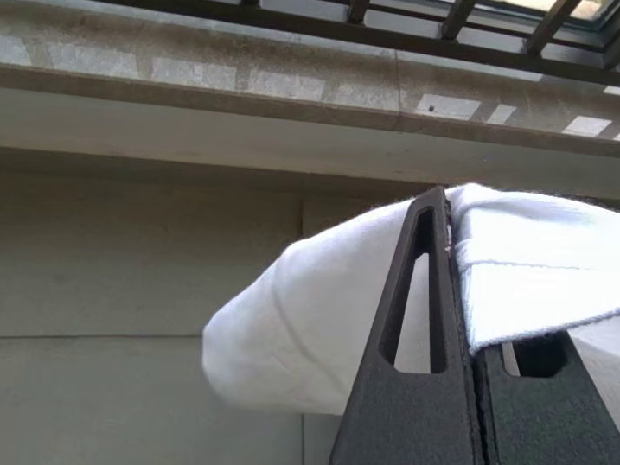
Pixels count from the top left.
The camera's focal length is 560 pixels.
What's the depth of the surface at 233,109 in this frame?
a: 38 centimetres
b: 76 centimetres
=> b
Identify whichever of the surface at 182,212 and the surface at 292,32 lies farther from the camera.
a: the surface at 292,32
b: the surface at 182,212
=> b
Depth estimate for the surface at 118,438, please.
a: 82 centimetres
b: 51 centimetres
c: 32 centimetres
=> a
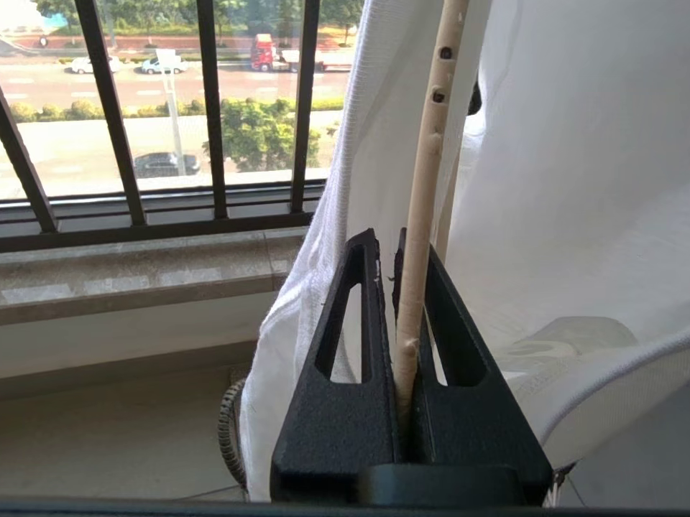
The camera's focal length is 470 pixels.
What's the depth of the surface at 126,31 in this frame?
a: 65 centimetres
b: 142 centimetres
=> a
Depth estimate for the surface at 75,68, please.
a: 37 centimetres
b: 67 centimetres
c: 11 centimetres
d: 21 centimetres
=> b
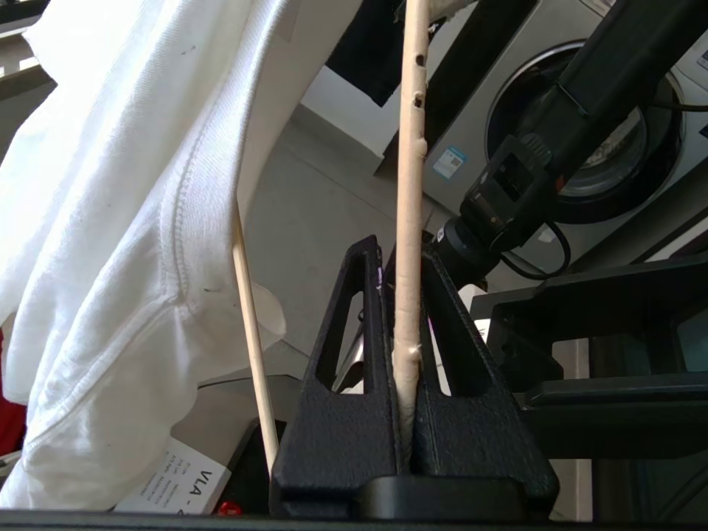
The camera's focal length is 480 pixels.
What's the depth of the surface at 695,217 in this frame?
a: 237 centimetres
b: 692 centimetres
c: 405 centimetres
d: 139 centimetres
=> d
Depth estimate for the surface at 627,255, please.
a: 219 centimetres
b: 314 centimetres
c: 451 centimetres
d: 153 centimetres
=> d
